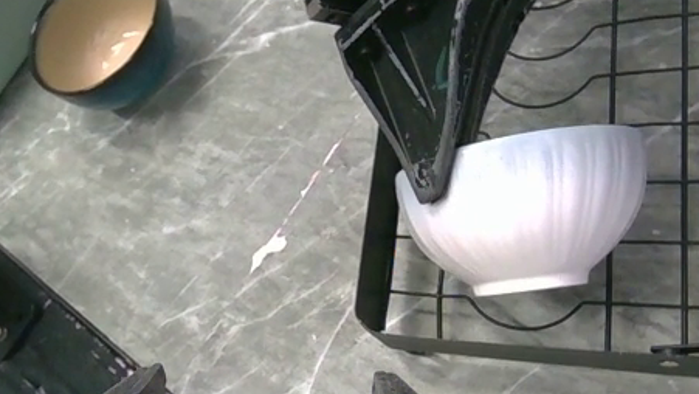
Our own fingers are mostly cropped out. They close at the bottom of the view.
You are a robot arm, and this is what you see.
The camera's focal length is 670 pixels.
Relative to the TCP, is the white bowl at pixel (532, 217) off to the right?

Yes

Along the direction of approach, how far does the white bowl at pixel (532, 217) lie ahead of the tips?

0.127 metres ahead.

